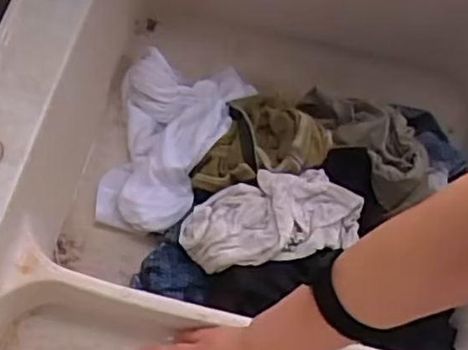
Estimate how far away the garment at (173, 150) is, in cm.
79.0
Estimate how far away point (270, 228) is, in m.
0.679
